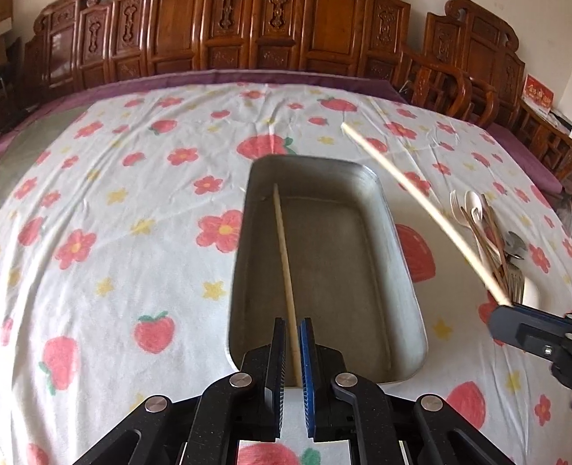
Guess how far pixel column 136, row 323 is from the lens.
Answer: roughly 19.0cm
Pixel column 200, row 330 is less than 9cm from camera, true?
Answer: no
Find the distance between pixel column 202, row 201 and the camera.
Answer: roughly 28.8cm
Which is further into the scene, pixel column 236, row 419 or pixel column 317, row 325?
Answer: pixel column 317, row 325
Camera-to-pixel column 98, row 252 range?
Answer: roughly 23.2cm
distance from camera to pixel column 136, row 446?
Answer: roughly 4.4cm
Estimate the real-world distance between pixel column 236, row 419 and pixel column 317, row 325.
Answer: roughly 14.7cm
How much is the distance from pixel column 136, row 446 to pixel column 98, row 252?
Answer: roughly 24.5cm
